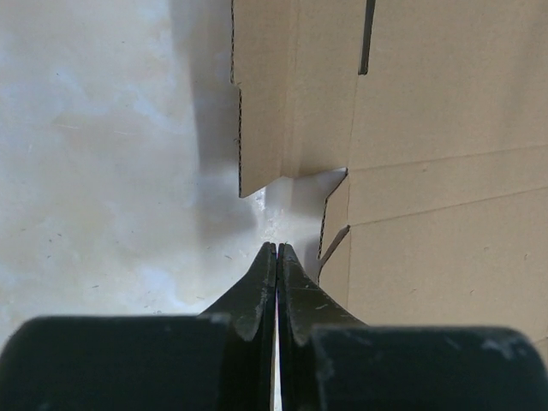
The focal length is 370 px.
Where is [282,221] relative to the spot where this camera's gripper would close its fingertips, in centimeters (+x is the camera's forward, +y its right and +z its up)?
(1.8, 0.2, 1.2)

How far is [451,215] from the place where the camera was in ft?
0.680

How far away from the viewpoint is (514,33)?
17.6cm

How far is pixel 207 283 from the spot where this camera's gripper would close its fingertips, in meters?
0.037

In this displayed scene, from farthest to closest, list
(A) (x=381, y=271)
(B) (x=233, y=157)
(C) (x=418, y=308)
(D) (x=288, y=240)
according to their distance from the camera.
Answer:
(C) (x=418, y=308), (A) (x=381, y=271), (D) (x=288, y=240), (B) (x=233, y=157)

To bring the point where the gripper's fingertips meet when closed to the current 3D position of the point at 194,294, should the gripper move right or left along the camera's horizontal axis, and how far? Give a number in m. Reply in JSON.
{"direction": "left", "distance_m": 0.036}

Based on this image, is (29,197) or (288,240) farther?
(288,240)

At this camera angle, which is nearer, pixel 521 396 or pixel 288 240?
pixel 521 396

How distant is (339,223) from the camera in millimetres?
179

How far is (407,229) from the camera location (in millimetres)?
197

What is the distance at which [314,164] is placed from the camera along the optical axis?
16.2cm

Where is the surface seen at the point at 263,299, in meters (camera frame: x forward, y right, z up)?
(0.089, -0.003, -0.023)

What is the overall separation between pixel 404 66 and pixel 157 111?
106 mm

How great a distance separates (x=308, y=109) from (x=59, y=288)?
11.9 centimetres

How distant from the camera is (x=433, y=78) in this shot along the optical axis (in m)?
0.169

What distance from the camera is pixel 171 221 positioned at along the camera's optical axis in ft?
0.484

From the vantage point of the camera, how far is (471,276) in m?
0.235

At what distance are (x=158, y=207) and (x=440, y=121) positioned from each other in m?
0.138

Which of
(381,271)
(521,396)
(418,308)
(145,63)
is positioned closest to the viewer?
(521,396)

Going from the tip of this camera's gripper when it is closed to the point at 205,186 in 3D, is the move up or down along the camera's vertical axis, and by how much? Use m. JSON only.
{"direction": "up", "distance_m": 0.027}

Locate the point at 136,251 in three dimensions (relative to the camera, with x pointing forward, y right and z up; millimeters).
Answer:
(146, -54, -18)

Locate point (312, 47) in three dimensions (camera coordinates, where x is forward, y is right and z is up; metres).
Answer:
(0.141, 0.015, 0.060)

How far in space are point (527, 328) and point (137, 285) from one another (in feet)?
0.974

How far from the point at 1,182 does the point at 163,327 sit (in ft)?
0.393

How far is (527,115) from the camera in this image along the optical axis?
201mm

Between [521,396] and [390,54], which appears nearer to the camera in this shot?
[521,396]

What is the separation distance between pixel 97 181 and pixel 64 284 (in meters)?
0.043
